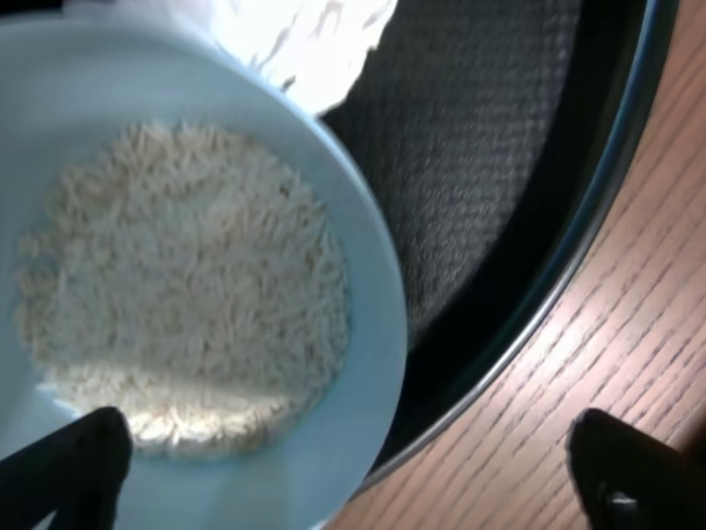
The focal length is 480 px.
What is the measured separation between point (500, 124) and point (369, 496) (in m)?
0.12

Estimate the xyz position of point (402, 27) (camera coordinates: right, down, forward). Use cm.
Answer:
(1.3, -6.5, 13.0)

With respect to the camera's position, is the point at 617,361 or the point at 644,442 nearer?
the point at 644,442

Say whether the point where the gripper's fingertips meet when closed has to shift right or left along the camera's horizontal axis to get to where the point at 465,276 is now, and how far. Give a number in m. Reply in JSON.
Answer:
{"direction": "right", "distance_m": 0.034}

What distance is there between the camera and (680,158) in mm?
144

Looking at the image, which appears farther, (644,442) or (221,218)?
(221,218)

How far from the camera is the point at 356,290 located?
0.393 ft

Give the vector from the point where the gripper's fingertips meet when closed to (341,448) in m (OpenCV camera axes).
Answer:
(-0.002, 0.008, 0.015)

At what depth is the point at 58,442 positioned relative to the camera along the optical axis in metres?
0.08

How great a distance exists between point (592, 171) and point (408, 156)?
0.05m

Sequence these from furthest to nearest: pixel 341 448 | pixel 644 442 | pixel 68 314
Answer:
pixel 68 314, pixel 341 448, pixel 644 442

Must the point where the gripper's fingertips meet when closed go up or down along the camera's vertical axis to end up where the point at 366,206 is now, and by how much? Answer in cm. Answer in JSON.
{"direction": "up", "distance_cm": 4.5}

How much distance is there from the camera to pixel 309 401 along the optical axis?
5.06 inches

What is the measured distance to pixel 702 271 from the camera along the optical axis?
0.15m

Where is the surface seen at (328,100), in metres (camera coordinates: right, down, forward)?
(-0.005, -0.036, 0.106)

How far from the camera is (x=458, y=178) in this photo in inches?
5.42

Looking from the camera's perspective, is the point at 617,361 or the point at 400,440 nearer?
the point at 400,440

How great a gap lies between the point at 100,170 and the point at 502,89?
0.366 ft

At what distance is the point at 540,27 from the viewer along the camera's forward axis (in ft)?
0.43

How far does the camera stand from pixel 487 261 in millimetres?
141

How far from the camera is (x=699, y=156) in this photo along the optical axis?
5.70 inches

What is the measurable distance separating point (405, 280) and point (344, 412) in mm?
44

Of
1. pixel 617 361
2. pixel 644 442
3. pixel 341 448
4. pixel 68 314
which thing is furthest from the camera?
pixel 617 361

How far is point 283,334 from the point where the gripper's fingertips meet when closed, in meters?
0.04

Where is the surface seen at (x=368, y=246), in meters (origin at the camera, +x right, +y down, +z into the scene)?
(0.003, -0.004, 0.101)

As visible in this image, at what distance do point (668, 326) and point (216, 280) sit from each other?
0.14 meters

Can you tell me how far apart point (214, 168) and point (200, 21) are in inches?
1.36
